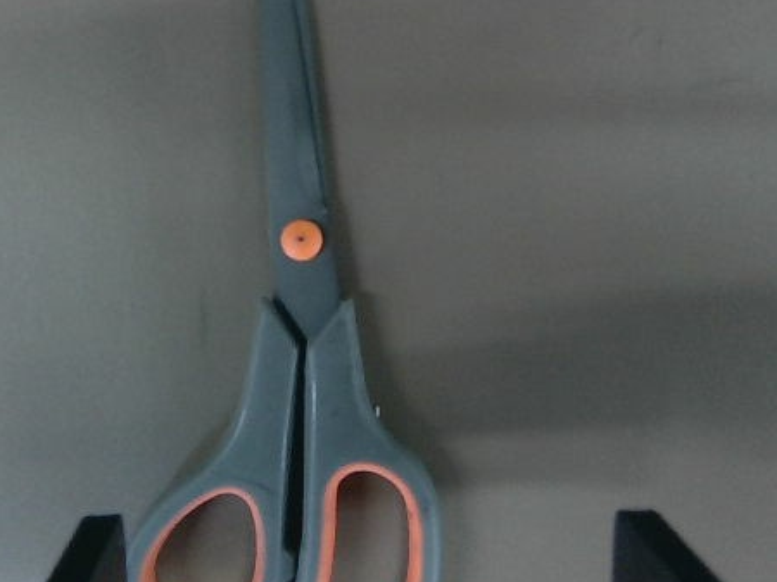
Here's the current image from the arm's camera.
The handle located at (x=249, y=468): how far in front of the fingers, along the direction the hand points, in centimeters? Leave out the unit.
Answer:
3.4
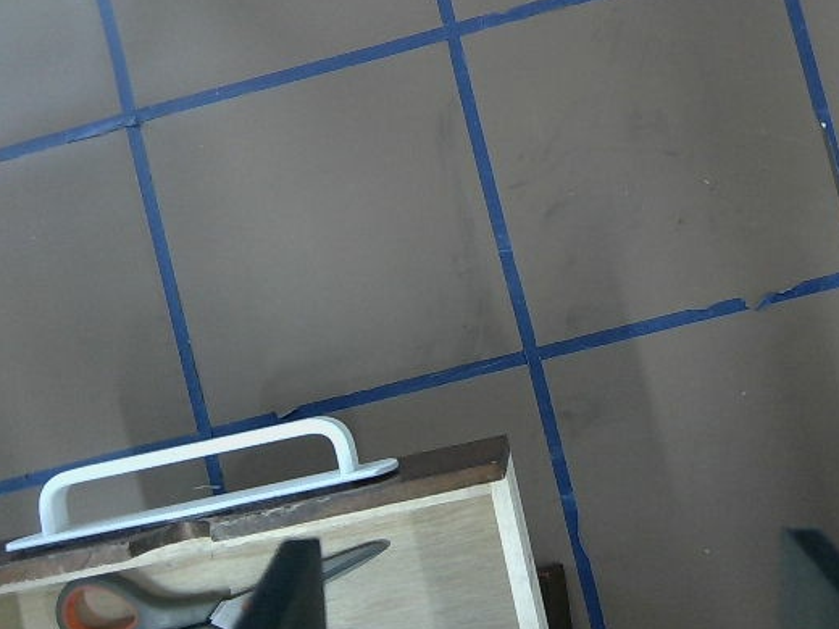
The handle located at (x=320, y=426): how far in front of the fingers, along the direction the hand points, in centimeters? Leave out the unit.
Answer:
27.0
